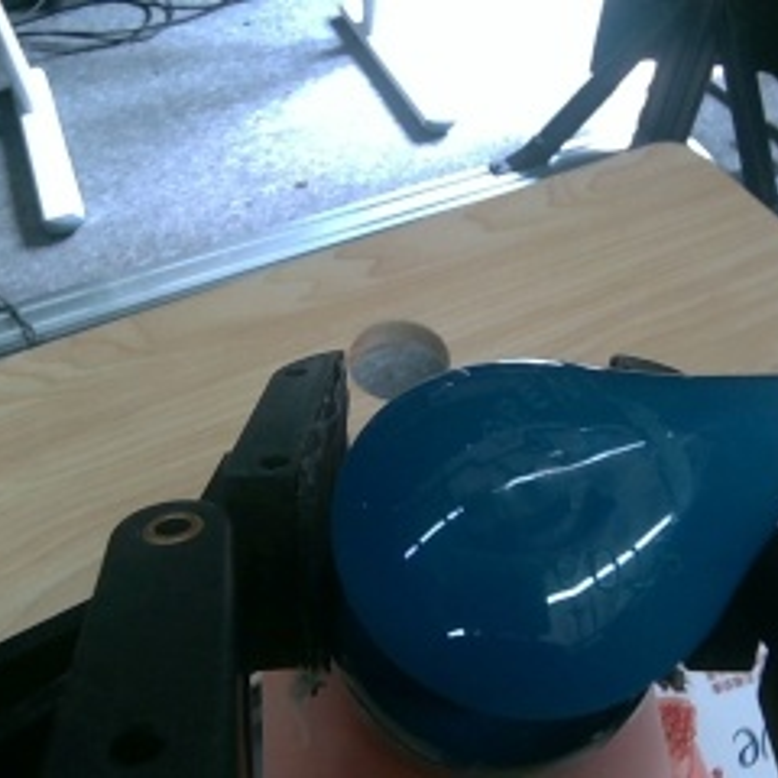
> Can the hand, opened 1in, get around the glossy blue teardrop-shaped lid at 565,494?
Nope
